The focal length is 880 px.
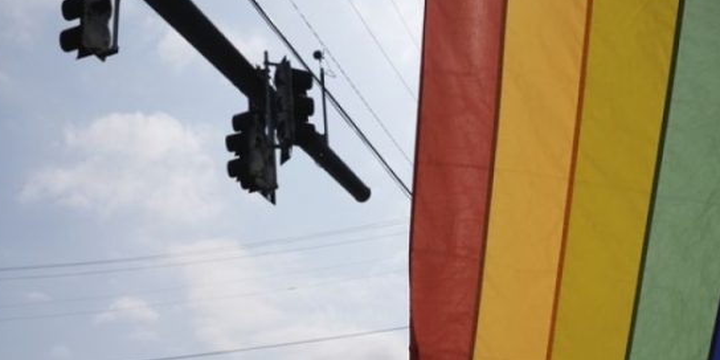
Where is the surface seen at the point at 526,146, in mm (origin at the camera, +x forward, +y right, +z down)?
(3478, 665, -134)

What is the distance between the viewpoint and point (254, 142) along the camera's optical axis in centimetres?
1019

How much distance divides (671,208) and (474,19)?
3.56 ft

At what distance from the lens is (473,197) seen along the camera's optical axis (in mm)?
3498

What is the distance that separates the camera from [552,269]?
3460mm

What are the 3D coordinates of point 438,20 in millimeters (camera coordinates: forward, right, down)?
(3565, 321, -641)

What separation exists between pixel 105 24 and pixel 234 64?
160 cm

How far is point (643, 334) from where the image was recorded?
336 cm

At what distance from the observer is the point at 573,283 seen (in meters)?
3.43

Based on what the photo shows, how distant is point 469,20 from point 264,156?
6.95 m

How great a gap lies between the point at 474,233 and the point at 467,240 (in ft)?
0.12

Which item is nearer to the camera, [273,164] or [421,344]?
[421,344]

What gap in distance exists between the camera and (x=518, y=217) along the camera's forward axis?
11.4 ft

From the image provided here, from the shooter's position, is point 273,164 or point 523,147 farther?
point 273,164

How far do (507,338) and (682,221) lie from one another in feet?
2.70

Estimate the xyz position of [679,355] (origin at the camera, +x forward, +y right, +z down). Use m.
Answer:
(3.32, 1.25, 0.68)

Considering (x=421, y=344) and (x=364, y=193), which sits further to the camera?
(x=364, y=193)

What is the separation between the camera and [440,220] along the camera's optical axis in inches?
138

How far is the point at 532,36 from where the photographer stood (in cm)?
352

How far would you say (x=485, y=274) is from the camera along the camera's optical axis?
3.49m

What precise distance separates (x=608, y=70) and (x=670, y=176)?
486mm
